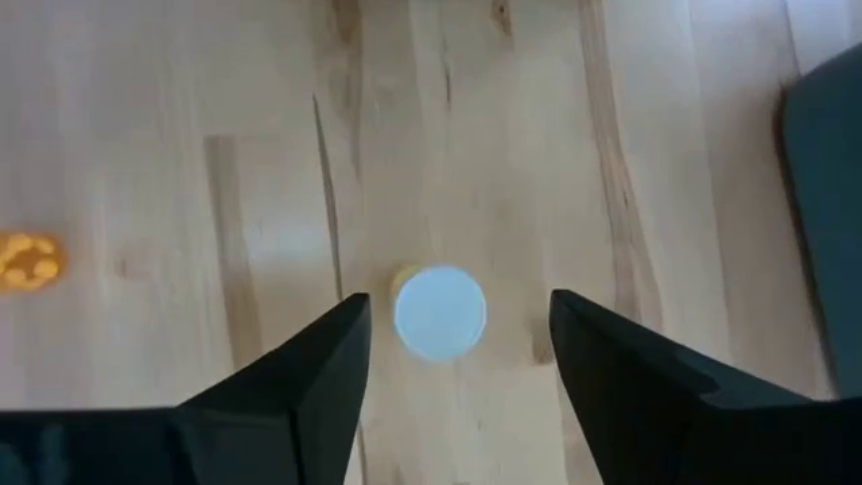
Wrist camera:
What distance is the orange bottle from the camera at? 0.153 m.
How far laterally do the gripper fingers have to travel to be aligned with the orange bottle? Left: 0.151 m.
